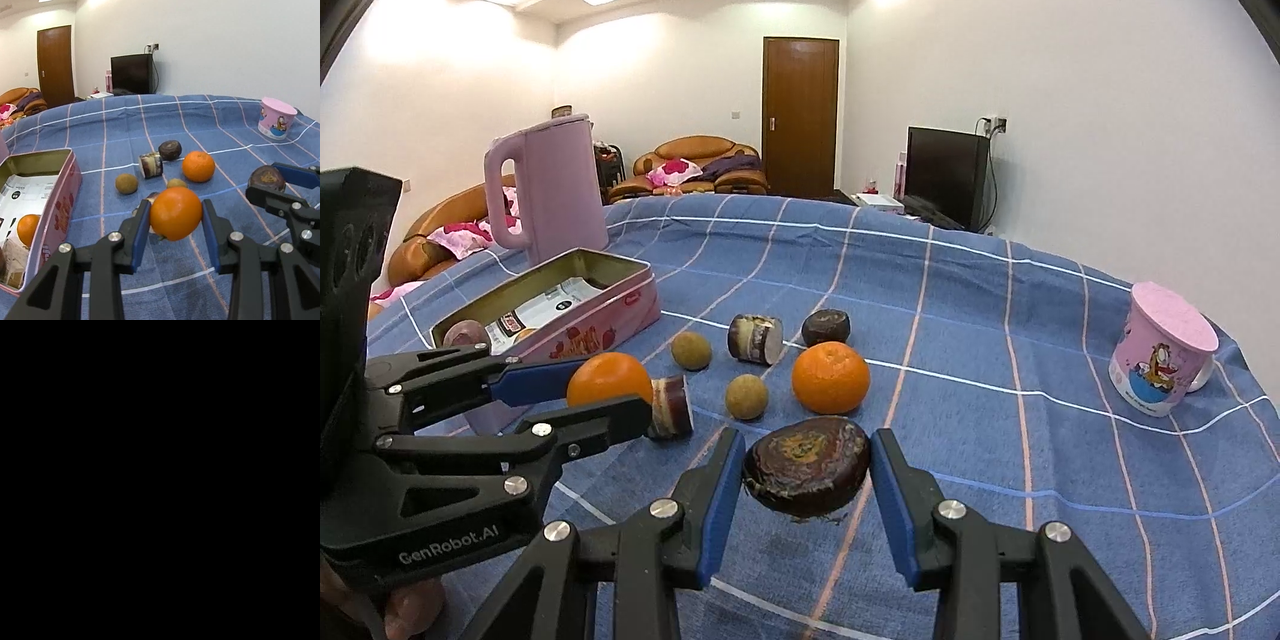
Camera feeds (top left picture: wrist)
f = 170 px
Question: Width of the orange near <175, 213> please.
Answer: 1.5 inches

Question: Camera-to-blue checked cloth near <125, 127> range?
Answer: 14.0 inches

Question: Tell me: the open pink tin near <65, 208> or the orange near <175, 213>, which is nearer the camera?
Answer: the orange

